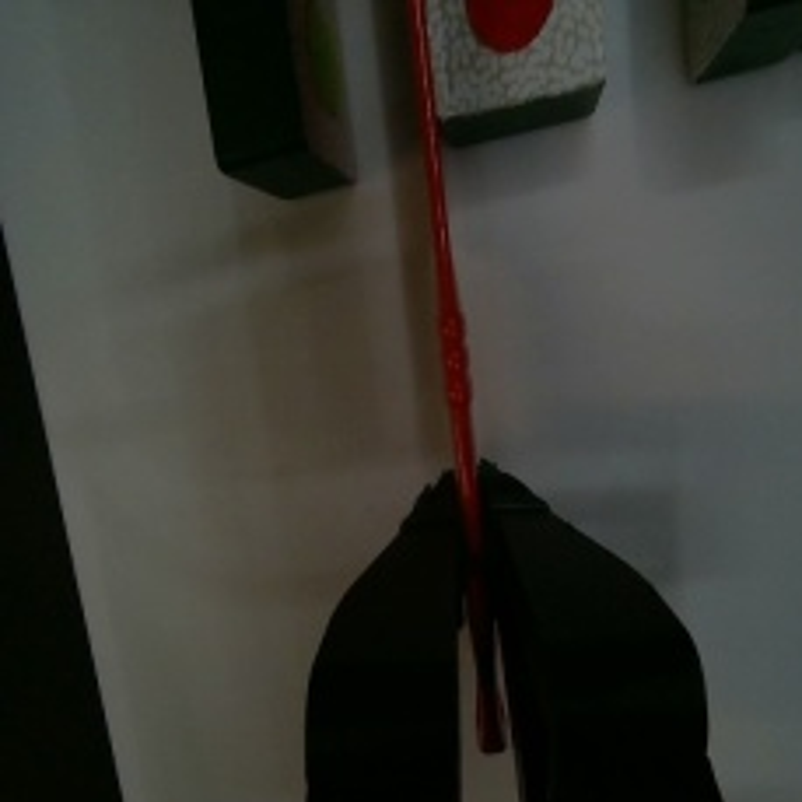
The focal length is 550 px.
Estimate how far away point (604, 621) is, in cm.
7.8
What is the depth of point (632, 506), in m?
0.151
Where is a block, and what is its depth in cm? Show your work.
Pixel: (499, 82)
Opposite edges: (436, 73), (604, 73)
Apparent span = 604 - 436 = 168 px
Real span: about 3.5 cm
Depth = focal length * real span / apparent span = 550 * 3.5 / 168 = 11.5 cm
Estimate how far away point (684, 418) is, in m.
0.145
